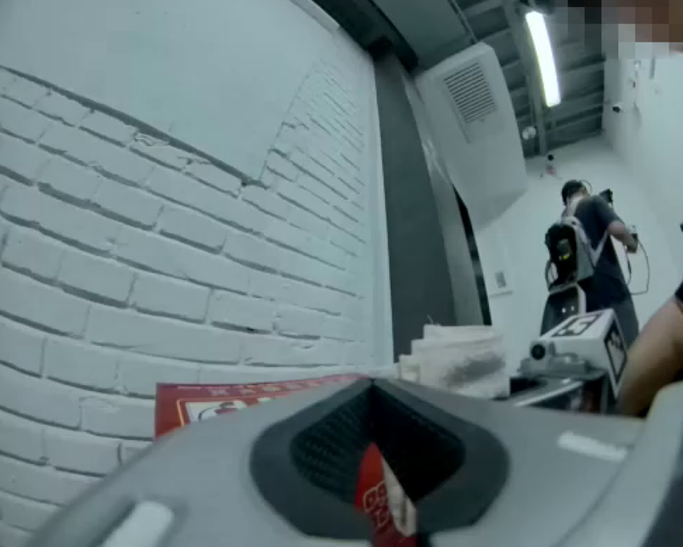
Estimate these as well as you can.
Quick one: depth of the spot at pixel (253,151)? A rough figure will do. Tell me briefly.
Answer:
0.44 m or so.
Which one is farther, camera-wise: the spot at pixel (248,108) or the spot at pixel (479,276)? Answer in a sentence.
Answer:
The spot at pixel (479,276), it's more distant.
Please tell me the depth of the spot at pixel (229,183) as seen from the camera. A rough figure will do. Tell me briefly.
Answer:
0.39 m from the camera.
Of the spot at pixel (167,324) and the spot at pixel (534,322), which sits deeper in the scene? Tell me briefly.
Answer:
Probably the spot at pixel (534,322).
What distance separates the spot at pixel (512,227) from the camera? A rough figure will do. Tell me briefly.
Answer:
Approximately 2.26 m.
